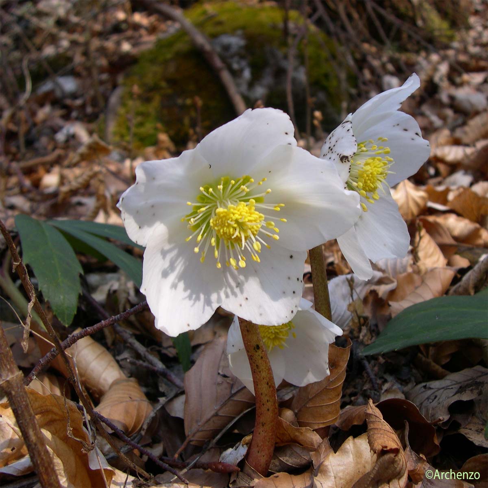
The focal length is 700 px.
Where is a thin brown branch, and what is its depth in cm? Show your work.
Location: (77, 337)
Endpoints: (24, 380), (146, 301)
Apparent span = √((146 − 24)² + (380 − 301)²) = 145 px
Actual span ≈ 4.7 cm
Distance from the camera = focal length × actual span / apparent span = 700 × 4.7 / 145 = 22.7 cm
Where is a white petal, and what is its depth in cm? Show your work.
Location: (178, 283)
Endpoints: (159, 227), (194, 328)
Apparent span = √((194 − 159)² + (328 − 227)²) = 107 px
Actual span ≈ 3.3 cm
Distance from the camera = focal length × actual span / apparent span = 700 × 3.3 / 107 = 21.6 cm
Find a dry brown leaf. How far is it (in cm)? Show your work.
Location: (212, 393)
Endpoints: (201, 444), (222, 336)
Apparent span = √((222 − 201)² + (444 − 336)²) = 110 px
Actual span ≈ 4.0 cm
Distance from the camera = focal length × actual span / apparent span = 700 × 4.0 / 110 = 25.5 cm
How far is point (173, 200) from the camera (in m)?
0.214
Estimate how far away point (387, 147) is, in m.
0.246
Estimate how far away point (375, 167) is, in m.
0.240
